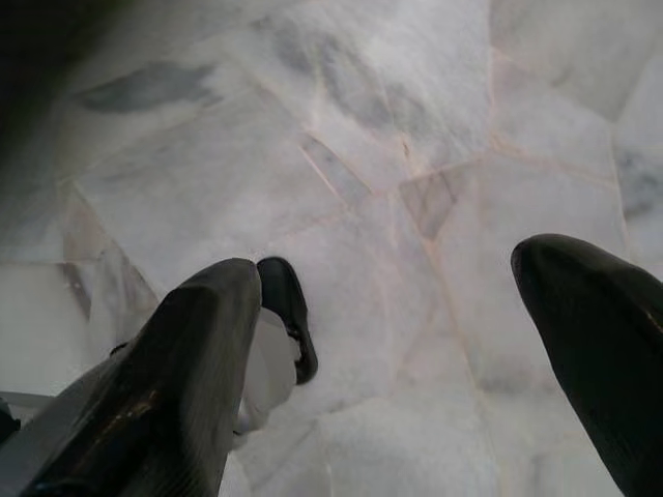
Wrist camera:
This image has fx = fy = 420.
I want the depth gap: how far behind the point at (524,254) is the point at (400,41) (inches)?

21.1 inches

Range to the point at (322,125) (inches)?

25.2 inches

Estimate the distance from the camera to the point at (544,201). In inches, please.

24.8 inches

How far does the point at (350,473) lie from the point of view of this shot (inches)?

25.4 inches

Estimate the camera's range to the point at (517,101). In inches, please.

24.8 inches

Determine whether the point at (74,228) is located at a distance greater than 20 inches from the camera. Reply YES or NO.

YES

